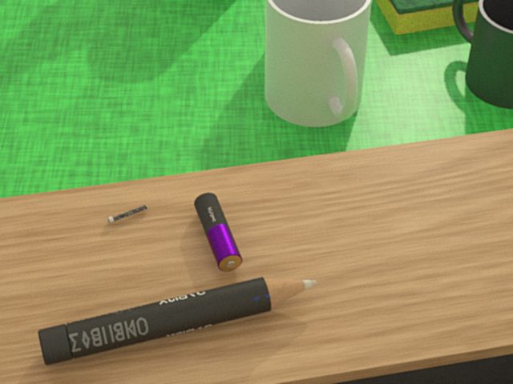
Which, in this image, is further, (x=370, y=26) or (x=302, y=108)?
(x=370, y=26)

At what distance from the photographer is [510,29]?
3.094 feet

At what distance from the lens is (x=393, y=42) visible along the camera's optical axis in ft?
3.215

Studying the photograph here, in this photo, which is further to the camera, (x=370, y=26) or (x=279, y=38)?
(x=370, y=26)

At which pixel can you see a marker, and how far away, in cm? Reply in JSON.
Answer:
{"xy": [165, 318], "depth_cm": 53.3}

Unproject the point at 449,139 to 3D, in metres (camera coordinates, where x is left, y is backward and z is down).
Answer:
(-0.122, -0.651, -0.033)

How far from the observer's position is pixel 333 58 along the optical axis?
84.5cm

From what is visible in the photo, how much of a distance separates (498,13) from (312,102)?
19.6 centimetres

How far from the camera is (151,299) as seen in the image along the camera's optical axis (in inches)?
22.17

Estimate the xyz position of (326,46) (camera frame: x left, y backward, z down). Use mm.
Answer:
(-57, -835, -118)

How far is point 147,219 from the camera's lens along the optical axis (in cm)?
60.4

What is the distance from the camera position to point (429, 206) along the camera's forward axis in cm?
61.1

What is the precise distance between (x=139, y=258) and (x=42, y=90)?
0.394 m

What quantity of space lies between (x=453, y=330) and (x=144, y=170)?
38.1 cm

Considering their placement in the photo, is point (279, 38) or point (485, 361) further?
point (279, 38)

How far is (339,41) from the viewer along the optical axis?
0.826 m

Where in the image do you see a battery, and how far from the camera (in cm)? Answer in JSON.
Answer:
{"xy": [217, 232], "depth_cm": 57.8}

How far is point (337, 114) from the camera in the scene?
2.840 ft

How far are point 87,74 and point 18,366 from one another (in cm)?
46.0
